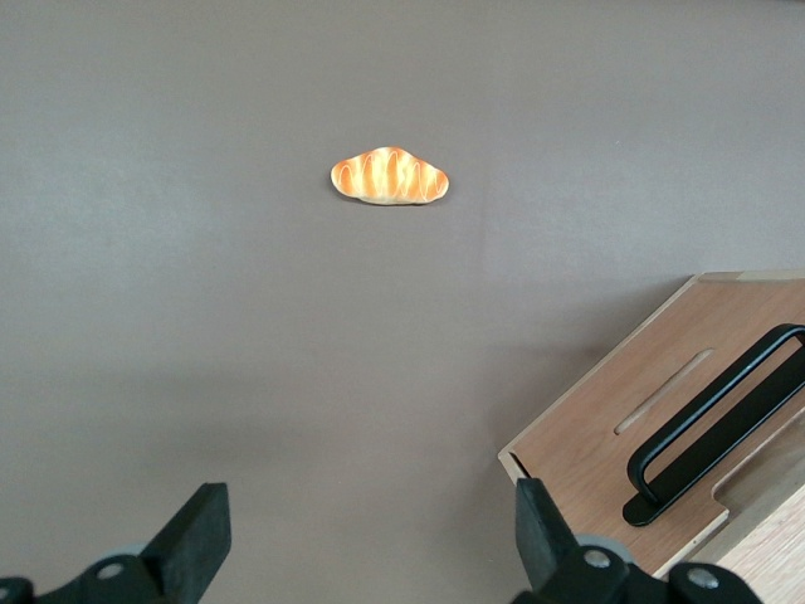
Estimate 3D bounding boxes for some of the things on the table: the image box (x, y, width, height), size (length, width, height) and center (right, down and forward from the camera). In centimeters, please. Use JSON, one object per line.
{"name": "toy croissant", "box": [331, 147, 118, 58], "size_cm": [13.1, 6.0, 2.8], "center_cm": [-1.5, -14.4, 56.7]}

